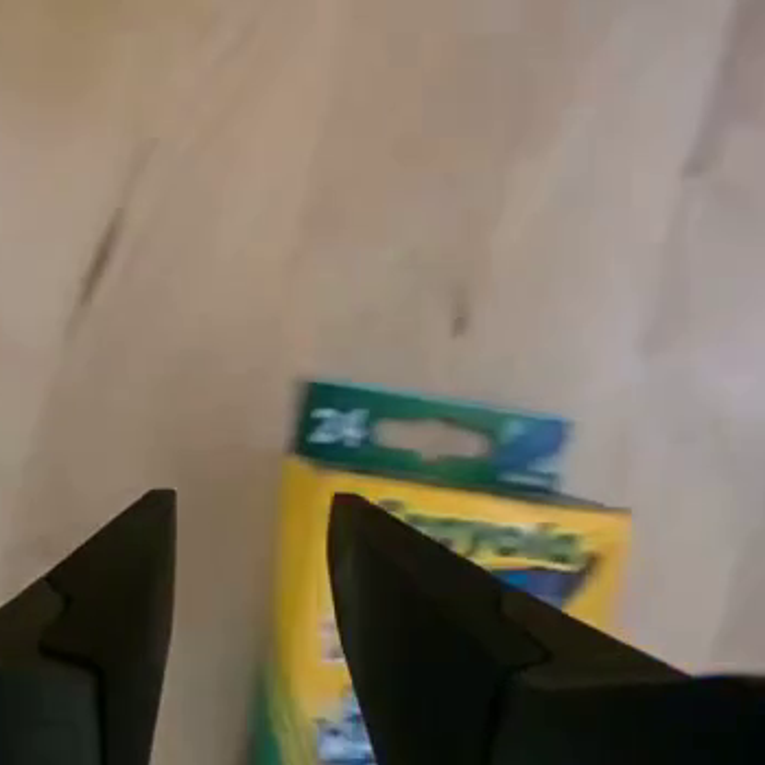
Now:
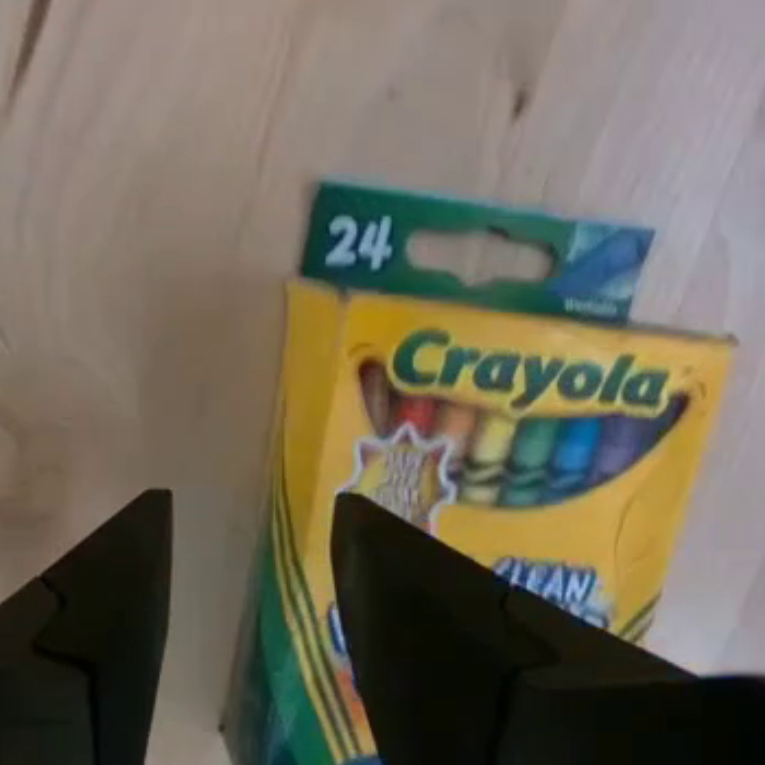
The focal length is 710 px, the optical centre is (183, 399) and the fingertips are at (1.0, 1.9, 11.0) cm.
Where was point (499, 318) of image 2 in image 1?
[446, 488]
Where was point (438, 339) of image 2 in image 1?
[396, 508]
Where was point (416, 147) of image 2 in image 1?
[382, 356]
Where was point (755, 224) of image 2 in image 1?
[650, 419]
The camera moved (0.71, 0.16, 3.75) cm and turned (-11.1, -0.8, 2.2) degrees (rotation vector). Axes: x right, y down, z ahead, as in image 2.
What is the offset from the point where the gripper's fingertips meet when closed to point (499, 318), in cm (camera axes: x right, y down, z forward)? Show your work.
Match in image 1: (446, 488)
Lens distortion: small
Without the rotation = (446, 488) rotated by (11.1, 0.8, -2.2) degrees = (457, 340)
Disparity in x = 457 − 499 = -42 px
Pixels from centre = 457 − 183 = 274 px
Depth = (focal length × move right − pixels from centre × move ahead) ÷ disparity = (710 × 0.71 − 274 × 3.75) ÷ (-42) = (504.1 − 1027.5) ÷ (-42) = -523.4 ÷ (-42) = 12.5 cm
Right of the camera = (x − centre x) × depth ÷ focal length = (499 − 183) × 12.5 ÷ 710 = 5.6 cm
Down from the camera = (y − centre y) × depth ÷ focal length = (318 − 399) × 12.5 ÷ 710 = -1.4 cm
Offset = (right, down, depth) − fingertips = (5.6, -1.4, 12.5) − (1.0, 1.9, 11.0) = (4.6, -3.3, 1.5) cm
Would the fingertips close on that exact spot? no
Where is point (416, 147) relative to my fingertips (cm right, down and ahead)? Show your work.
Match in image 1: (382, 356)
Lens distortion: small
Without the rotation = (382, 356) rotated by (11.1, 0.8, -2.2) degrees = (395, 206)
Disparity in y = 206 − 147 = 59 px
Pixels from centre = 206 − 399 = -193 px
Depth = (focal length × move down − pixels from centre × move ahead) ÷ disparity = (710 × 0.16 − (-193) × 3.75) ÷ 59 = (113.6 − (-723.75)) ÷ 59 = 837.35 ÷ 59 = 14.2 cm
Right of the camera = (x − centre x) × depth ÷ focal length = (416 − 183) × 14.2 ÷ 710 = 4.7 cm
Down from the camera = (y − centre y) × depth ÷ focal length = (147 − 399) × 14.2 ÷ 710 = -5.0 cm
Offset = (right, down, depth) − fingertips = (4.7, -5.0, 14.2) − (1.0, 1.9, 11.0) = (3.7, -6.9, 3.2) cm
Would the fingertips close on that exact spot? no
